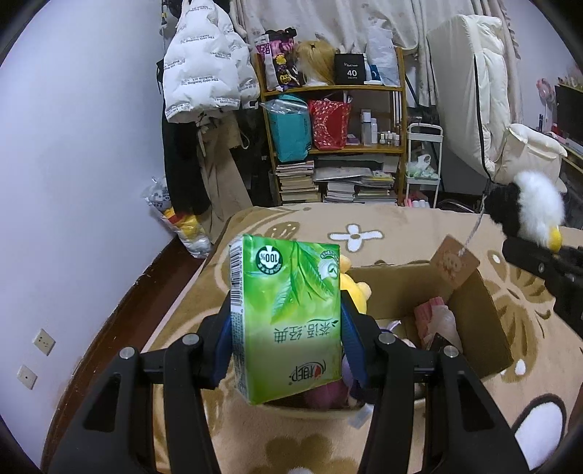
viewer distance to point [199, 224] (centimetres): 108.5
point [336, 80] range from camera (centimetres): 86.6
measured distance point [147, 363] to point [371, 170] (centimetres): 124.3
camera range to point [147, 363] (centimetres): 6.2
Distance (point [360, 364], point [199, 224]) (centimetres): 112.8
